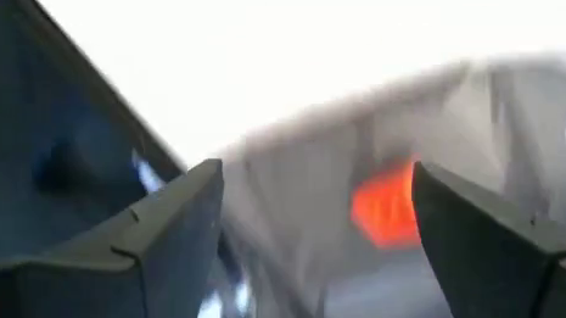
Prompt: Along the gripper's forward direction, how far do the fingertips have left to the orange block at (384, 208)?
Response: 128 mm

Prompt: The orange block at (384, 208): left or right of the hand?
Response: right

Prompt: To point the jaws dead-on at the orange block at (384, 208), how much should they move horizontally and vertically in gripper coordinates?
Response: 57 mm right; 100 mm down

